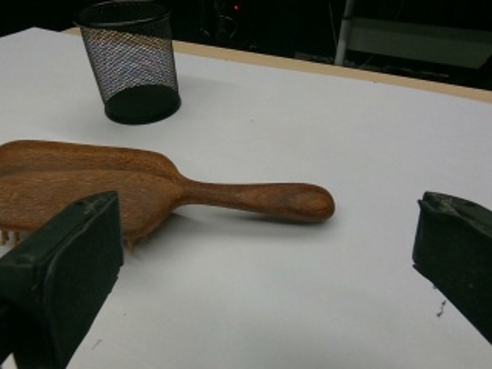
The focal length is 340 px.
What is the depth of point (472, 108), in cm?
35.5
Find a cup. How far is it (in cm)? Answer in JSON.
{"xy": [131, 62], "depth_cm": 30.1}
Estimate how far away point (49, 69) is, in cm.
45.6
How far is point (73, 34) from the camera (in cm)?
62.3
